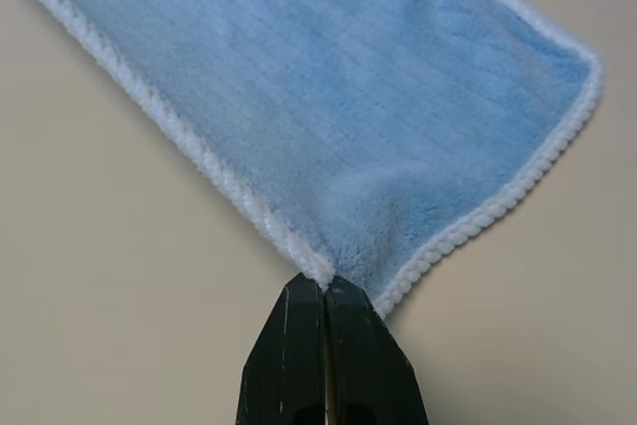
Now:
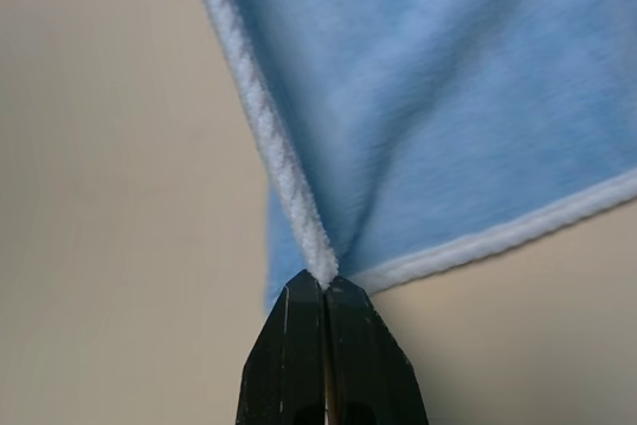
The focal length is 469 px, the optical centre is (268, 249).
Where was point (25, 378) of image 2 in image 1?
out of view
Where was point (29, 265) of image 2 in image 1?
out of view
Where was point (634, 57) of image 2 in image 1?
[347, 190]
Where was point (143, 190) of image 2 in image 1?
out of view
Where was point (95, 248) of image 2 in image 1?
out of view
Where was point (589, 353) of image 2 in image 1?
out of view
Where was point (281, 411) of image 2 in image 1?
on the gripper
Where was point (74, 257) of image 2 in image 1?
out of view
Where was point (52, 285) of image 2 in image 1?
out of view
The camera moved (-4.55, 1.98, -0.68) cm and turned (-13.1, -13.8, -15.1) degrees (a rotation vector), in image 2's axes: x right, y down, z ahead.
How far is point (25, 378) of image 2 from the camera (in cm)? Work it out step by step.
Same point in image 1: out of view, so can't triangulate
Depth by eye ≈ 17.3 cm
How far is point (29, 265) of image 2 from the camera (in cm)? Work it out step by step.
Same point in image 1: out of view, so can't triangulate
Depth by eye ≈ 18.3 cm
